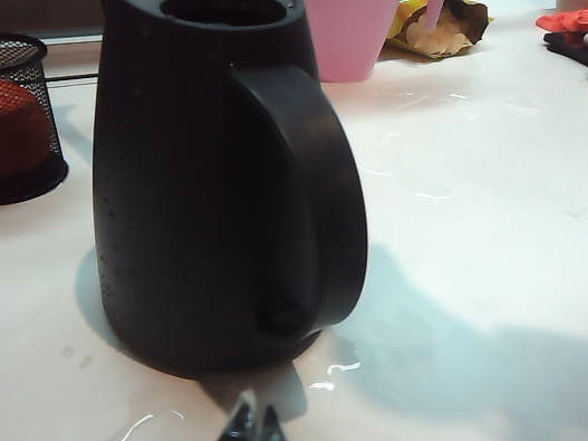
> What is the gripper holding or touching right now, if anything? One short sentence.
The gripper doesn't appear to be holding anything.
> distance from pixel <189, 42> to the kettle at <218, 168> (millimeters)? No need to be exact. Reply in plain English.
About 46 millimetres apart.
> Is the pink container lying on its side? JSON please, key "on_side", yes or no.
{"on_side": "no"}
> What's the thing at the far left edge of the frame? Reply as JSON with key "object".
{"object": "black mesh holder with a reddish-brown item inside"}
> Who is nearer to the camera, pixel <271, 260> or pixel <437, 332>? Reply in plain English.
The nearer one is pixel <271, 260>.
